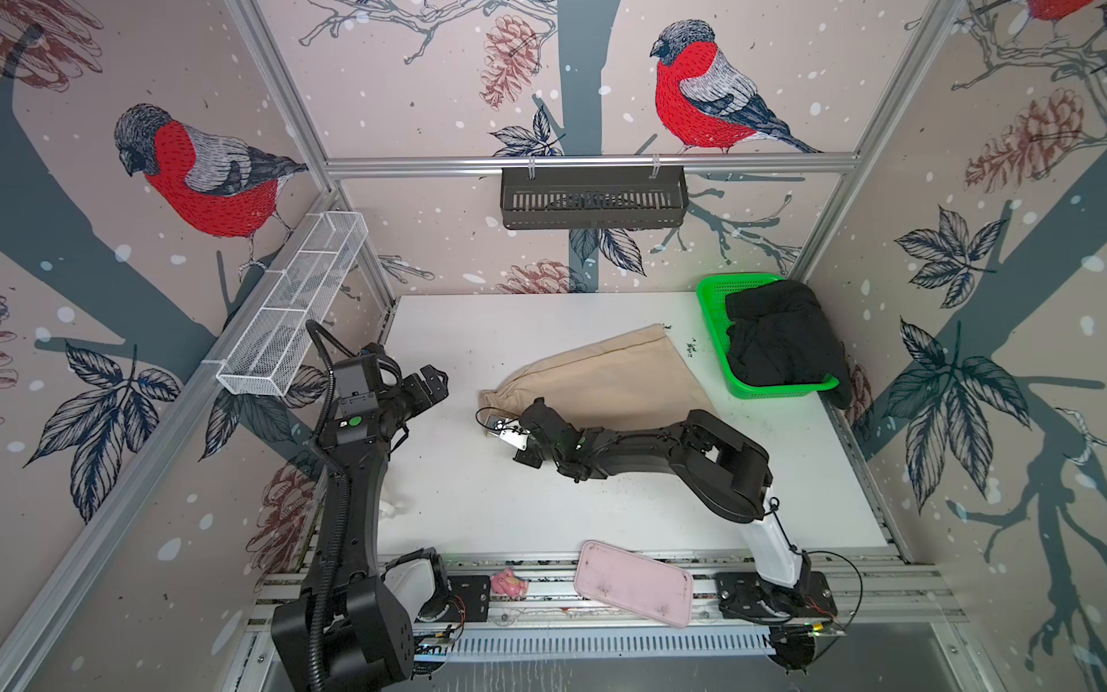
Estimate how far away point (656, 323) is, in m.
1.165
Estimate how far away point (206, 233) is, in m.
0.674
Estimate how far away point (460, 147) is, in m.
0.930
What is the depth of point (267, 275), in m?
0.766
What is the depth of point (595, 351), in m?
1.092
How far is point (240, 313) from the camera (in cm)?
70.6
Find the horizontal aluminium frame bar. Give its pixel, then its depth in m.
(519, 165), 0.919 m
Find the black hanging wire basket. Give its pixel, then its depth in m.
(550, 197), 0.953 m
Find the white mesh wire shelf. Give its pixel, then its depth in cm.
(267, 357), 71.1 cm
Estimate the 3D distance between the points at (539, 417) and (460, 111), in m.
0.654
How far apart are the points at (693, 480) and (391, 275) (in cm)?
101.8
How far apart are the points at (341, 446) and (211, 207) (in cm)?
47.6
